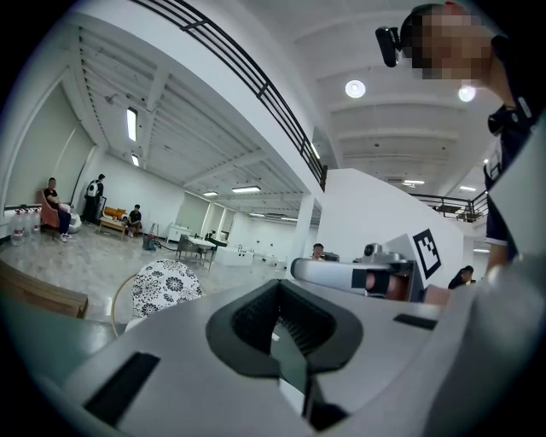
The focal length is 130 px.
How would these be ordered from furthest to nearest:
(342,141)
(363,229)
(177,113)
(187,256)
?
1. (342,141)
2. (187,256)
3. (363,229)
4. (177,113)

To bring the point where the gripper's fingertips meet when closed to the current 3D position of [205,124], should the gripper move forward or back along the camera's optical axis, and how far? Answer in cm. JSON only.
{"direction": "forward", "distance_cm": 163.8}

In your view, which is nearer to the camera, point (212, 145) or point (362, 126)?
point (212, 145)

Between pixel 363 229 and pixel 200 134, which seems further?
pixel 363 229

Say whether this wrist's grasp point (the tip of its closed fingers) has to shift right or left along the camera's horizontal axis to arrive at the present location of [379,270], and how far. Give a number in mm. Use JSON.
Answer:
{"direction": "right", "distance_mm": 100}

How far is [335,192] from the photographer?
11.667 ft

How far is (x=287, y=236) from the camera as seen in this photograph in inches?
210.70

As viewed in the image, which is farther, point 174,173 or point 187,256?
point 174,173

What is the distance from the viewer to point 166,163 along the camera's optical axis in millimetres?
3341

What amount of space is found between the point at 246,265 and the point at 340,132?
652.3 cm

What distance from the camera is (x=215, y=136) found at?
2.040 m

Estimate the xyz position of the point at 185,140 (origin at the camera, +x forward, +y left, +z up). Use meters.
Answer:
(2.216, 1.916, 1.680)

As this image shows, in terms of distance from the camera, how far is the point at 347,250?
2.915m

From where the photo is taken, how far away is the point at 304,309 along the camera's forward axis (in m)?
0.071

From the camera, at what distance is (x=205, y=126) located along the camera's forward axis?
5.938ft

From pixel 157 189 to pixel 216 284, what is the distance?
454.0 centimetres

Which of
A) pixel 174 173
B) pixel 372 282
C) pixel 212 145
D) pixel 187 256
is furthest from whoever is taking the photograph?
pixel 174 173

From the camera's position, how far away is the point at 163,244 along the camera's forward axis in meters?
3.880

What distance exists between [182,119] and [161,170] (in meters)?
3.594

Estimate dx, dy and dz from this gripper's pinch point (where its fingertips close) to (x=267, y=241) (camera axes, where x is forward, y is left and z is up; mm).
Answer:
(5220, 286, -925)

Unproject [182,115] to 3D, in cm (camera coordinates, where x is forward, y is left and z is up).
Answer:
(154.5, 154.6, 172.2)

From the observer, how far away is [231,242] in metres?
5.088

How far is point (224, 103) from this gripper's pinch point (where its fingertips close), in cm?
178.2

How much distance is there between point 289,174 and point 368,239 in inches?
98.02

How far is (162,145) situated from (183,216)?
316.4cm

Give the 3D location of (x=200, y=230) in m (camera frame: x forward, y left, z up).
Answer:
(5.052, 3.163, -0.522)

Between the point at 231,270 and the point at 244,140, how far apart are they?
3.654 metres
